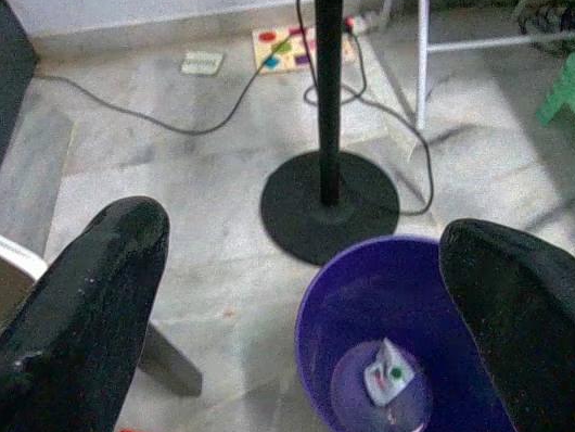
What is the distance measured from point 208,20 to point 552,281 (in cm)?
130.0

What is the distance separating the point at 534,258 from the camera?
0.246 feet

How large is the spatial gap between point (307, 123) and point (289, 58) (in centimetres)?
24.7

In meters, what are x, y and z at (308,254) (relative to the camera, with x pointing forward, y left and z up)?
(0.860, -0.040, -0.074)

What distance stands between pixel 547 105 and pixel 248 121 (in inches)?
26.88

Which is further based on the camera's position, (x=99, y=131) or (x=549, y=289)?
(x=99, y=131)

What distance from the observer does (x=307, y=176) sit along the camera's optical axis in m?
0.951

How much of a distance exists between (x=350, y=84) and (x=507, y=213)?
48.9 centimetres

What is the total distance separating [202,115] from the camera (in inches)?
42.88

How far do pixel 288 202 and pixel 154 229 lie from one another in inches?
32.72

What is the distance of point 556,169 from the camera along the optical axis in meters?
0.948

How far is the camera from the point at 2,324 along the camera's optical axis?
60 mm

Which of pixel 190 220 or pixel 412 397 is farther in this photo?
pixel 190 220

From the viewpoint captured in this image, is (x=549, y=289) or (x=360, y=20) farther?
(x=360, y=20)

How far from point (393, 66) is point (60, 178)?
872mm

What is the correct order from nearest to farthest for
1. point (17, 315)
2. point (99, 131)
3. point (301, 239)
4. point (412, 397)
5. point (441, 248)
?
point (17, 315) → point (441, 248) → point (412, 397) → point (301, 239) → point (99, 131)

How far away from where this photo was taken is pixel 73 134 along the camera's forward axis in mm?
1081

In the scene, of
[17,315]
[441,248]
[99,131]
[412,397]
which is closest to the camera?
[17,315]

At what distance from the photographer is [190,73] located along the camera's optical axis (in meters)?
1.178

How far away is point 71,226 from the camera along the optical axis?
3.075ft

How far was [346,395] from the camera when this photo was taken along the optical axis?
731mm

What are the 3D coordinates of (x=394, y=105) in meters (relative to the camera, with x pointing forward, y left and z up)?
(1.072, -0.260, 0.269)

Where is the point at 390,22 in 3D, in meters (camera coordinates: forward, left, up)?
(1.245, -0.293, 0.556)
